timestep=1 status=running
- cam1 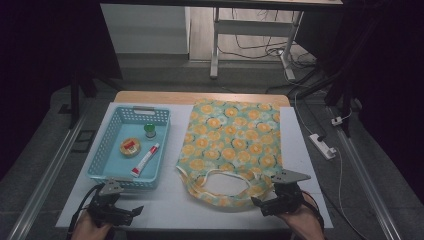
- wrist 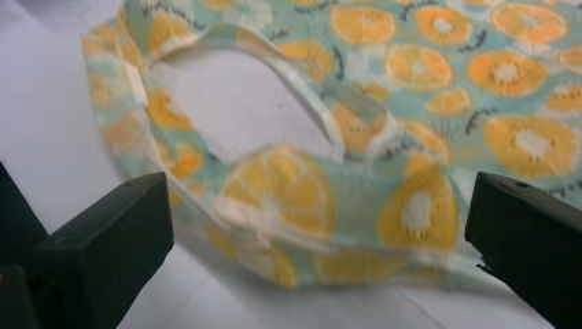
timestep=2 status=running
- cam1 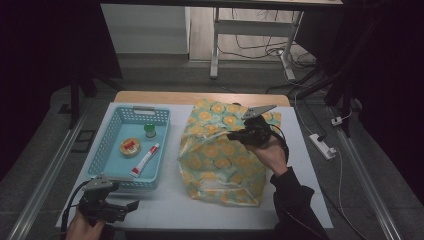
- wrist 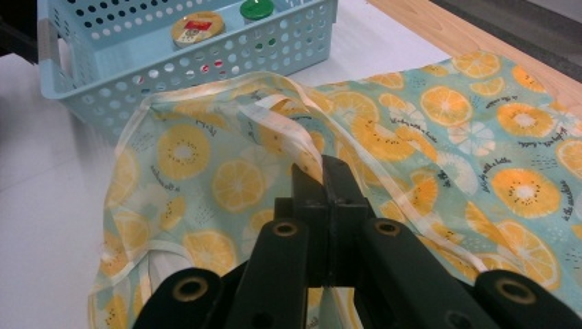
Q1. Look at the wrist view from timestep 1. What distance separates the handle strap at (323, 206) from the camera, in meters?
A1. around 0.105 metres

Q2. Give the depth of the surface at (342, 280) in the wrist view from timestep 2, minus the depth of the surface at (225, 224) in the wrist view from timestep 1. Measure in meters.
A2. -0.035 metres

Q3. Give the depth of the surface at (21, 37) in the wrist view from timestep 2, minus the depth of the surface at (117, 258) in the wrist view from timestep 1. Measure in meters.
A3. 0.235 metres

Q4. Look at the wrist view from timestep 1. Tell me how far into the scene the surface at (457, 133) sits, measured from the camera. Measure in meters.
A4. around 0.179 metres

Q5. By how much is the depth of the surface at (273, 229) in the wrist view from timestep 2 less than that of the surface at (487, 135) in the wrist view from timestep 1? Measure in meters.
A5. 0.102 metres

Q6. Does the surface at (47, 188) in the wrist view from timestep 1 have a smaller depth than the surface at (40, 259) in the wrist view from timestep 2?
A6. yes

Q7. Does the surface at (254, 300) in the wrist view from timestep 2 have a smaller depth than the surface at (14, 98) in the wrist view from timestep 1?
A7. yes

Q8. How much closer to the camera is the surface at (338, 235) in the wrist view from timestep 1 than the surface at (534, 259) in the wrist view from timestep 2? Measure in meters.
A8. 0.111 metres

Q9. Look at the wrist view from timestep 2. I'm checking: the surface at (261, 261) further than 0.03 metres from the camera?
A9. yes

